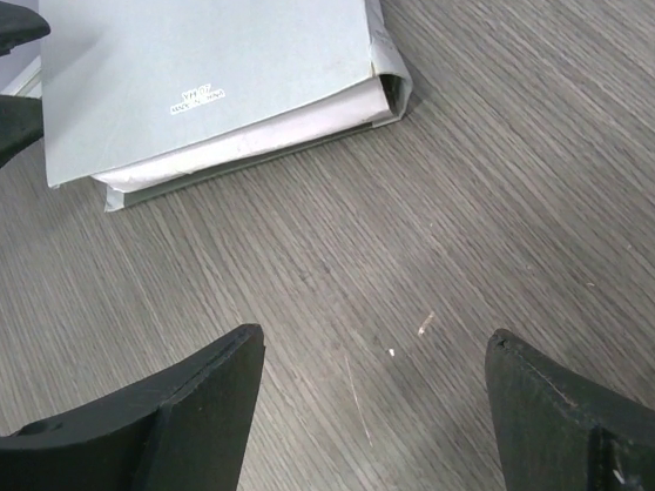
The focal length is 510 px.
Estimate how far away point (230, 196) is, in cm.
23.9
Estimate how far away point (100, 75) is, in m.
0.224
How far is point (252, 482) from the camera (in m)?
0.209
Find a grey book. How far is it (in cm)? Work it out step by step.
Pixel: (202, 78)
Opposite edges: (42, 98), (407, 98)
Size in the image = 407 - 42 = 365 px
Physical size: about 16.6 cm
Depth = focal length * physical size / size in the image = 510 * 16.6 / 365 = 23.2 cm
